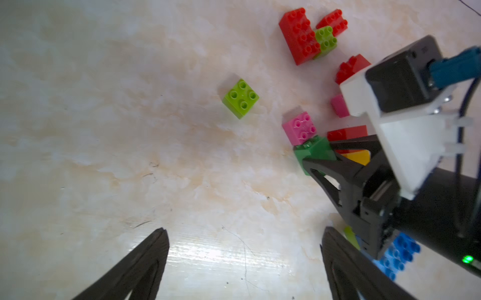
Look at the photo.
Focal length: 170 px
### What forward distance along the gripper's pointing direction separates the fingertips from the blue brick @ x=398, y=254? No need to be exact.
5 centimetres along the approach axis.

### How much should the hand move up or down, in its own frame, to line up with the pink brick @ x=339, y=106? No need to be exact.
Go 2 centimetres up.

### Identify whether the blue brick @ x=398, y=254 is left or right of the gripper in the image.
It's right for the blue brick @ x=398, y=254.

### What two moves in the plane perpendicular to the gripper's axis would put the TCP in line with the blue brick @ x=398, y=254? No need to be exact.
Go 18 centimetres to the right and 10 centimetres down.

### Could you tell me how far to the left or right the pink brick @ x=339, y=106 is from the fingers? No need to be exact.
Just about 14 centimetres to the right.

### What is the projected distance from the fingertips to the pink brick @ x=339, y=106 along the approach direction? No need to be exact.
18 centimetres or so.

